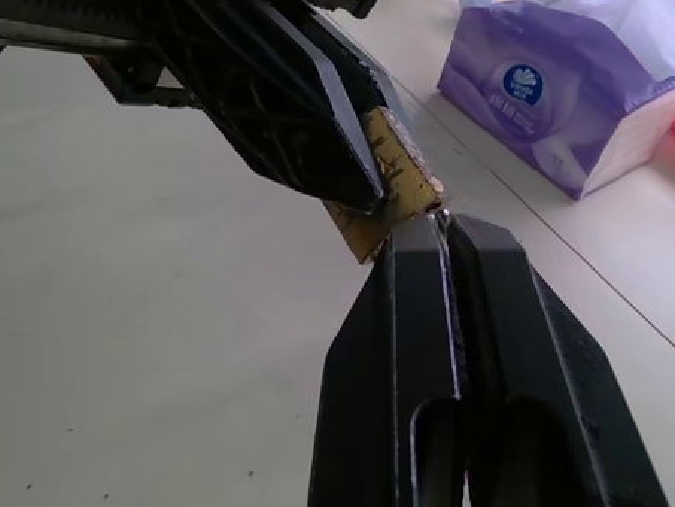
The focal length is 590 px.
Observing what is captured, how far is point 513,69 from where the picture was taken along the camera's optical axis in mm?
323

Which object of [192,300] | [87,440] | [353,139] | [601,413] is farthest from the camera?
[192,300]

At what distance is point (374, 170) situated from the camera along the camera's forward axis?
11.5 centimetres

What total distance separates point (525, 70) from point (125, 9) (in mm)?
246

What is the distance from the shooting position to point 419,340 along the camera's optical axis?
0.214 feet

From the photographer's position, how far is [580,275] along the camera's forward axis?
28.1 centimetres

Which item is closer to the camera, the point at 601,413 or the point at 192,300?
the point at 601,413

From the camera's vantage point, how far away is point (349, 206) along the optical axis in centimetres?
11.5

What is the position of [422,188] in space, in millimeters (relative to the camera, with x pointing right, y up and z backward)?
(17, 13, -113)

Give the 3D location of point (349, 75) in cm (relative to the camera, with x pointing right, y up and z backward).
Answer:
(0.3, 4.1, -13.2)

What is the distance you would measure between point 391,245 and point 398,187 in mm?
38

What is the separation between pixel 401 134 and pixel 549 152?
9.23 inches

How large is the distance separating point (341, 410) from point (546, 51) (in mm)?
293

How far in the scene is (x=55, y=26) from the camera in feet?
0.400

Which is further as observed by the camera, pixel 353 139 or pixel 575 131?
pixel 575 131

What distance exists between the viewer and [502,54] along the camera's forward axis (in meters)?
0.324

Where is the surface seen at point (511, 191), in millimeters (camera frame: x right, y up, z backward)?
(97, 35, -319)

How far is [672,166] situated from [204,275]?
0.297m

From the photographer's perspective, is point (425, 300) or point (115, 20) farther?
point (115, 20)

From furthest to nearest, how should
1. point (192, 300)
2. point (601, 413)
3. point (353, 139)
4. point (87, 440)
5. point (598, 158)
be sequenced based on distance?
point (598, 158)
point (192, 300)
point (87, 440)
point (353, 139)
point (601, 413)

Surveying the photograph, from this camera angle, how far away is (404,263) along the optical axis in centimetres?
7.5

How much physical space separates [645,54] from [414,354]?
0.302 meters

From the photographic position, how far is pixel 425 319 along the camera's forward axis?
67 millimetres
